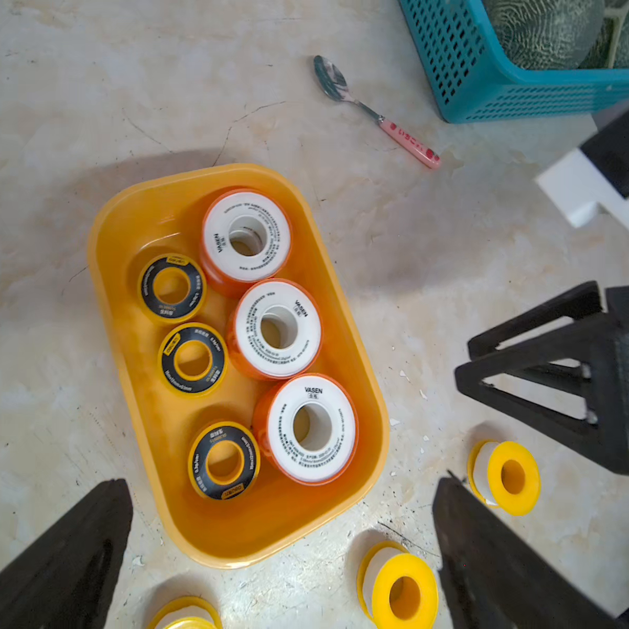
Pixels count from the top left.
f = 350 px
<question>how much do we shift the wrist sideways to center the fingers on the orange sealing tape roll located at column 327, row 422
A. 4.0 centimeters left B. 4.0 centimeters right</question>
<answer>B</answer>
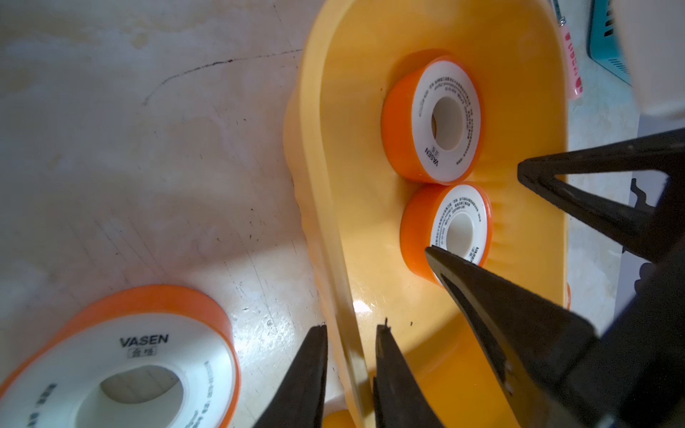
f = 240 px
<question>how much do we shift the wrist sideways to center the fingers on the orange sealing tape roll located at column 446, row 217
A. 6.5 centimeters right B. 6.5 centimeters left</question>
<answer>A</answer>
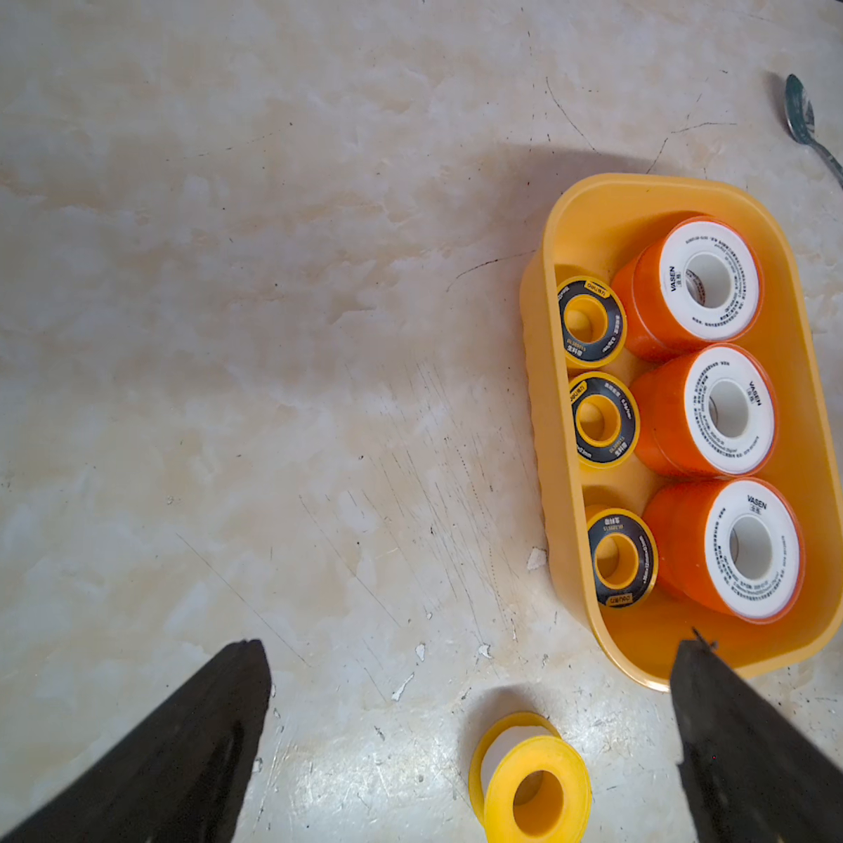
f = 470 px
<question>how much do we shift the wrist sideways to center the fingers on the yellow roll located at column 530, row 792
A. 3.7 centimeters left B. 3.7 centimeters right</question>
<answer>B</answer>
